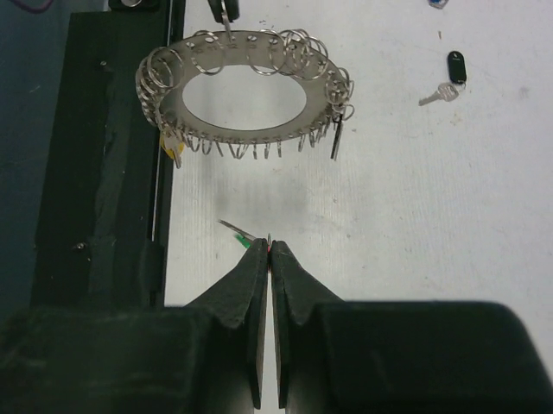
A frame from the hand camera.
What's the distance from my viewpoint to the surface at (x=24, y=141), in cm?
~42 cm
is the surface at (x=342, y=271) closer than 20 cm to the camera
No
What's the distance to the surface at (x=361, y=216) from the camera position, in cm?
~39 cm
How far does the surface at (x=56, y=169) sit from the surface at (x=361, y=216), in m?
~0.37 m
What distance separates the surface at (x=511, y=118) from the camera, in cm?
~42 cm
